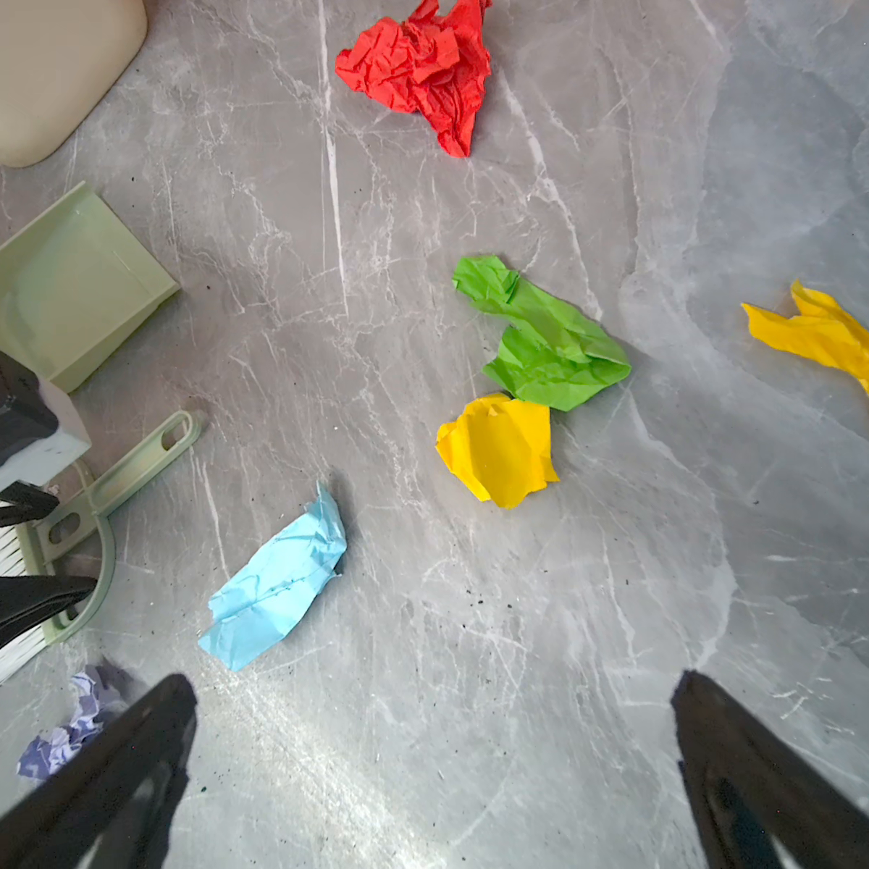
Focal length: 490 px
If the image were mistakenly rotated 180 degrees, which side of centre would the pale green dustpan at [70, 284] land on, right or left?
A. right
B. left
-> A
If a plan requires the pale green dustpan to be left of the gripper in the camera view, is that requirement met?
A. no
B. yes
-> B
